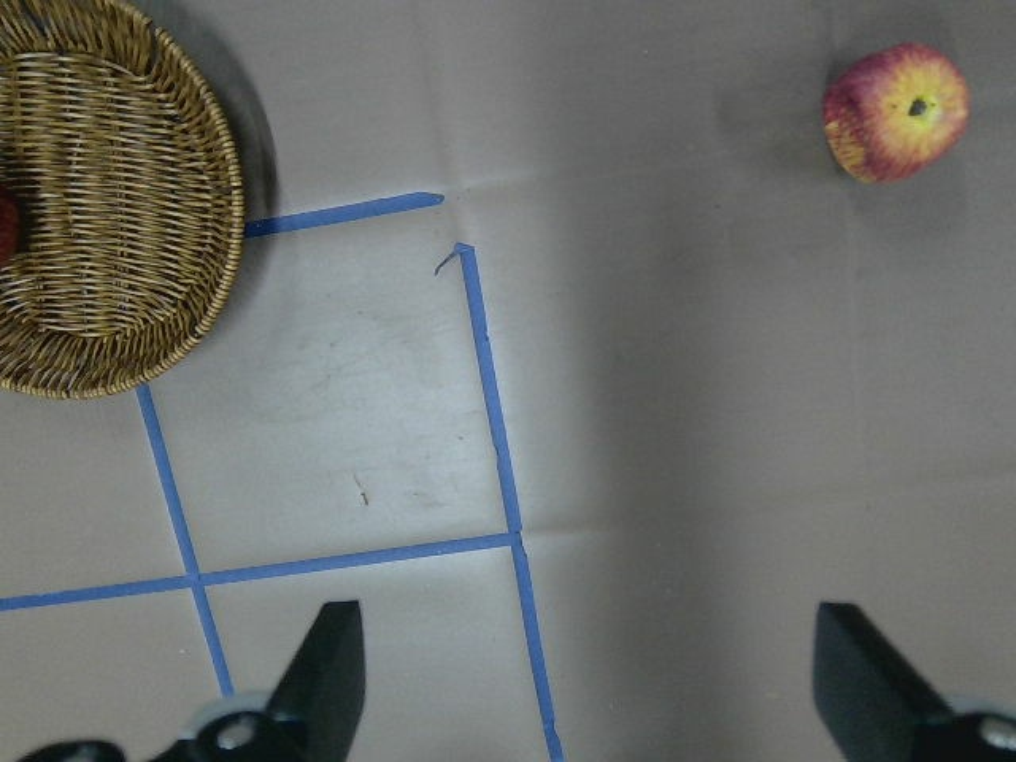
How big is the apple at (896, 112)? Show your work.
True size ≈ 6.6 cm
Opposite edges: (868, 56), (923, 166)
Size in pixels = √((923 − 868)² + (166 − 56)²) = 123 px
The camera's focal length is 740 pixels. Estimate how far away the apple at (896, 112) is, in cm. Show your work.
Depth = focal length × true size / size in pixels = 740 × 6.6 / 123 = 39.7 cm
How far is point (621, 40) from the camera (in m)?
0.440
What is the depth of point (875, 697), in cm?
11.9
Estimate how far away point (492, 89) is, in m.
0.450
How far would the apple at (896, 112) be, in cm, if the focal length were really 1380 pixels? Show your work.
Depth = focal length × true size / size in pixels = 1380 × 6.6 / 123 = 74.0 cm
